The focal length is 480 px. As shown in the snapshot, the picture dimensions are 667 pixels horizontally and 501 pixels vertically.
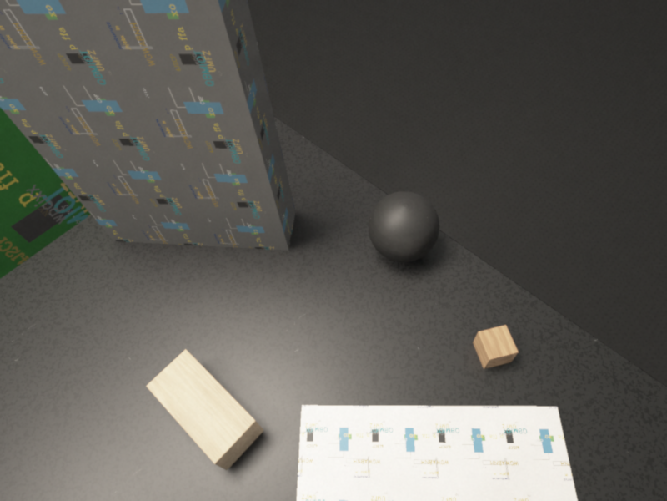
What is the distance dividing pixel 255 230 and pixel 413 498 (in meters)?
0.267

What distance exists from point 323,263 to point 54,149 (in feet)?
0.829

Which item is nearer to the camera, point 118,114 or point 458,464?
point 118,114

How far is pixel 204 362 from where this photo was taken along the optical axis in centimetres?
43.7

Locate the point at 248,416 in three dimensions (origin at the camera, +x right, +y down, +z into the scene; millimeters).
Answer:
(-66, 128, 375)

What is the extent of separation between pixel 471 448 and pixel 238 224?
0.281 meters

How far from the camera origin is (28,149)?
0.609m

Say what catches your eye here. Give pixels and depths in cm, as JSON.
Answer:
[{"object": "cube", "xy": [494, 346], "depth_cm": 40.1}, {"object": "block", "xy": [205, 410], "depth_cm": 38.0}]

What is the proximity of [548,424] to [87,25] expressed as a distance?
433 millimetres

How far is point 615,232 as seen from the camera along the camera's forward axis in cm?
153.9

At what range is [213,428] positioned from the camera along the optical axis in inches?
14.65

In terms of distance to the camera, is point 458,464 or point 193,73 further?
point 458,464

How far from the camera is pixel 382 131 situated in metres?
1.839

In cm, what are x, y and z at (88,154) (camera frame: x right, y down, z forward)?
(-19.9, -7.8, 39.5)

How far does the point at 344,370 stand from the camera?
1.392 feet

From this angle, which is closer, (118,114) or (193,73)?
(193,73)

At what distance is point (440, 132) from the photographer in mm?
1816

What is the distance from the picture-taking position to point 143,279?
488mm
